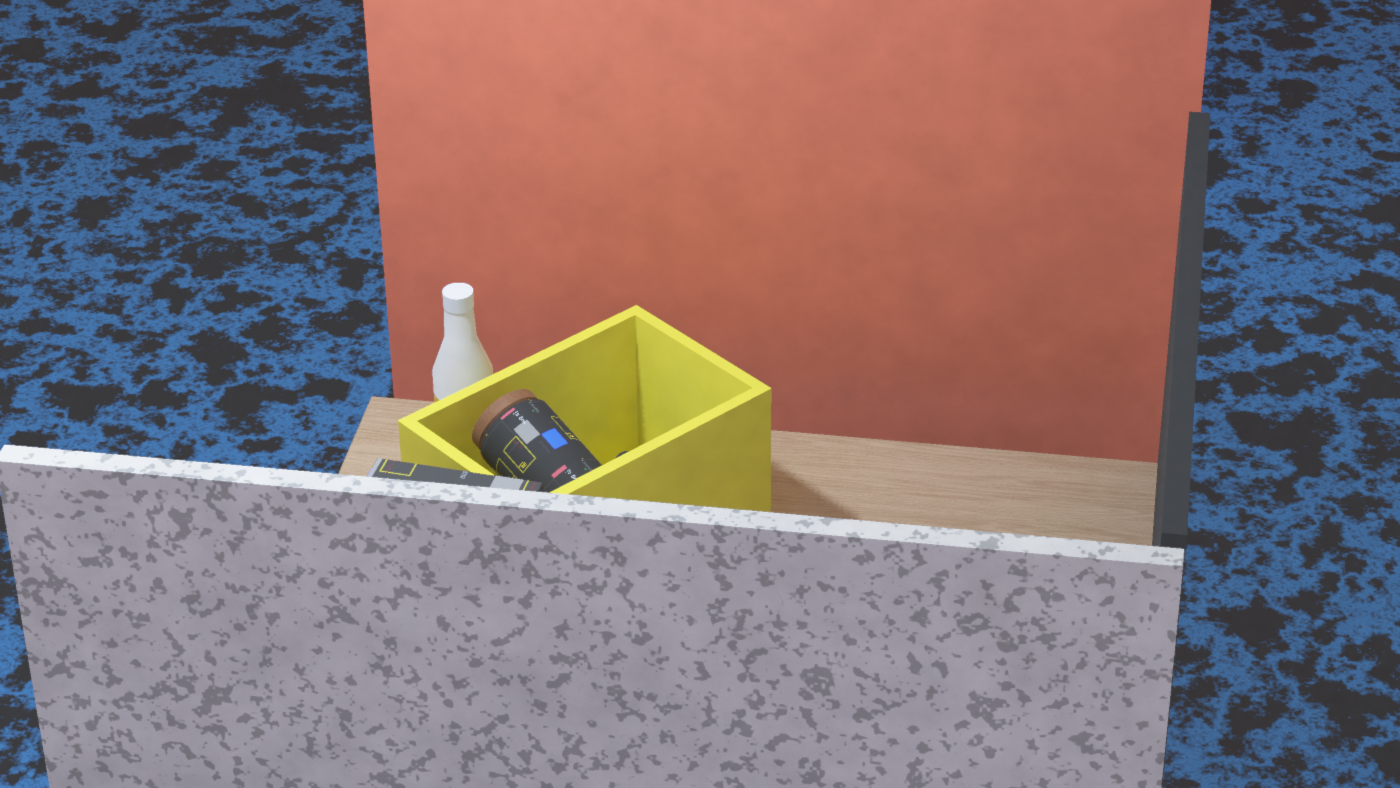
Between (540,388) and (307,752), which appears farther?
(540,388)

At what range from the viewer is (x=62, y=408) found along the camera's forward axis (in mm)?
4687

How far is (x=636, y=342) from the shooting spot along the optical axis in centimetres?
318.2

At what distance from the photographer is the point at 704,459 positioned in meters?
3.03

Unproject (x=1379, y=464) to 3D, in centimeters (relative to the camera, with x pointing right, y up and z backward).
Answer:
(97.6, -10.1, -454.1)

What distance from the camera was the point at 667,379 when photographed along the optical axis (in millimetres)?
3165

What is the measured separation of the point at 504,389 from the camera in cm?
308.1

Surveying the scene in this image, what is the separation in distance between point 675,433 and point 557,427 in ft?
0.37

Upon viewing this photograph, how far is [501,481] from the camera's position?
9.405ft

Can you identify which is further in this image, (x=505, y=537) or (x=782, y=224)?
(x=782, y=224)

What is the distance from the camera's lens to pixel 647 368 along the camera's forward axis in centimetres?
318.6

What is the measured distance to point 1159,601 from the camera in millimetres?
2187

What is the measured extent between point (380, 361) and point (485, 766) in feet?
8.04

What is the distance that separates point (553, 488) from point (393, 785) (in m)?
0.61

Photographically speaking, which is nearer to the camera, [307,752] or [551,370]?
[307,752]

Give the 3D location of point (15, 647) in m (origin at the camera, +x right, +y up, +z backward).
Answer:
(-0.915, -0.339, -4.226)

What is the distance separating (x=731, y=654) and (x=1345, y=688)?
2.04m

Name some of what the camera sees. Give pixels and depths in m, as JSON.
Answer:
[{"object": "jar", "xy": [530, 442], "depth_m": 2.982}]
